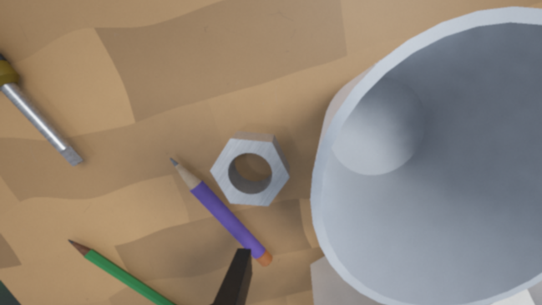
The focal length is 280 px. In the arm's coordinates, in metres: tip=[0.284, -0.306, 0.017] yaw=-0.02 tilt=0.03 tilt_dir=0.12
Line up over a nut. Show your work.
Nut: pixel (245, 186)
Going straight down, the gripper lands at: (310, 213)
Error right in the picture ≈ -0.041 m
Error up in the picture ≈ 0.024 m
Picture right, in the arm's axes = (cos(yaw), sin(yaw)) = (cos(-0.02), sin(-0.02)) = (1.000, -0.020)
Picture up, in the arm's axes = (-sin(yaw), cos(yaw)) = (0.020, 1.000)
Move = error right × picture right + error up × picture up = -0.041 × (1.000, -0.020) + 0.024 × (0.020, 1.000) = (-0.041, 0.025) m
Target = tip + move = (0.284, -0.306) + (-0.041, 0.025) = (0.243, -0.281) m
Length of the move = √((-0.041)² + 0.025²) = 0.048 m
Lined up before the move (within 0.02 m)? 0.048 ≥ 0.02, so no
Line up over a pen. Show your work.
Pen: pixel (224, 215)
Going straight down, the gripper lands at: (310, 213)
Error right in the picture ≈ -0.056 m
Error up in the picture ≈ 0.004 m
Picture right, in the arm's axes = (cos(yaw), sin(yaw)) = (cos(-0.02), sin(-0.02)) = (1.000, -0.020)
Picture up, in the arm's axes = (-sin(yaw), cos(yaw)) = (0.020, 1.000)
Move = error right × picture right + error up × picture up = -0.056 × (1.000, -0.020) + 0.004 × (0.020, 1.000) = (-0.056, 0.005) m
Target = tip + move = (0.284, -0.306) + (-0.056, 0.005) = (0.228, -0.301) m
Length of the move = √((-0.056)² + 0.005²) = 0.056 m
Lined up before the move (within 0.02 m)? 0.056 ≥ 0.02, so no
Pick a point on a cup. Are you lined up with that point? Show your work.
Cup: pixel (463, 161)
Going straight down, the gripper lands at: (310, 213)
Error right in the picture ≈ 0.070 m
Error up in the picture ≈ 0.052 m
Picture right, in the arm's axes = (cos(yaw), sin(yaw)) = (cos(-0.02), sin(-0.02)) = (1.000, -0.020)
Picture up, in the arm's axes = (-sin(yaw), cos(yaw)) = (0.020, 1.000)
Move = error right × picture right + error up × picture up = 0.070 × (1.000, -0.020) + 0.052 × (0.020, 1.000) = (0.071, 0.051) m
Target = tip + move = (0.284, -0.306) + (0.071, 0.051) = (0.355, -0.255) m
Length of the move = √(0.071² + 0.051²) = 0.087 m
Lined up (within 0.02 m)? 0.087 ≥ 0.02, so no
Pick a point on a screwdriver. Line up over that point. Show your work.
Screwdriver: pixel (32, 114)
Going straight down, the gripper lands at: (310, 213)
Error right in the picture ≈ -0.152 m
Error up in the picture ≈ 0.065 m
Picture right, in the arm's axes = (cos(yaw), sin(yaw)) = (cos(-0.02), sin(-0.02)) = (1.000, -0.020)
Picture up, in the arm's axes = (-sin(yaw), cos(yaw)) = (0.020, 1.000)
Move = error right × picture right + error up × picture up = -0.152 × (1.000, -0.020) + 0.065 × (0.020, 1.000) = (-0.151, 0.068) m
Target = tip + move = (0.284, -0.306) + (-0.151, 0.068) = (0.133, -0.238) m
Length of the move = √((-0.151)² + 0.068²) = 0.166 m
Lined up before the move (within 0.02 m)? 0.166 ≥ 0.02, so no
